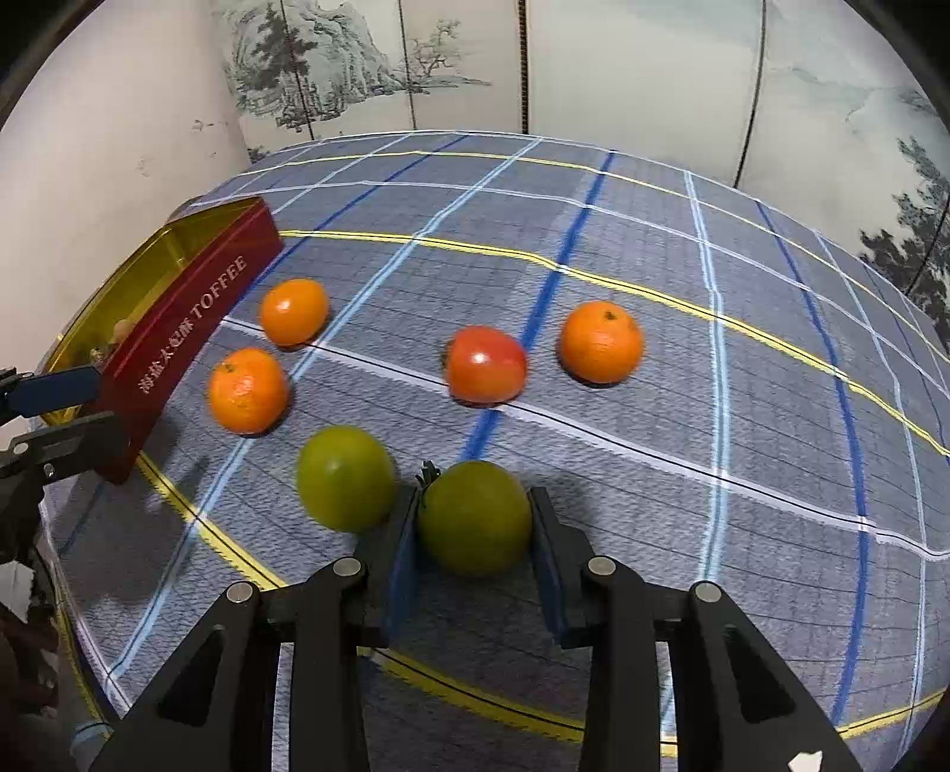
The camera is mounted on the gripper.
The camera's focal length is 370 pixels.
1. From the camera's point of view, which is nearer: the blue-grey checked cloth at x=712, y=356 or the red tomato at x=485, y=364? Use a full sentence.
Of the blue-grey checked cloth at x=712, y=356 and the red tomato at x=485, y=364, nearest the camera position is the red tomato.
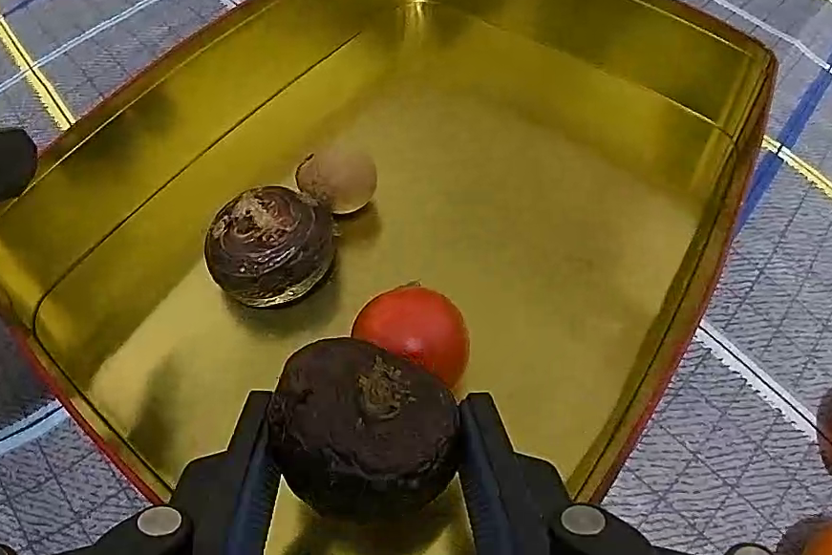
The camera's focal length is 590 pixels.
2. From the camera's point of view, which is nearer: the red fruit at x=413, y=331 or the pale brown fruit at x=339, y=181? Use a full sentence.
Of the red fruit at x=413, y=331 and the pale brown fruit at x=339, y=181, nearest the camera position is the red fruit.
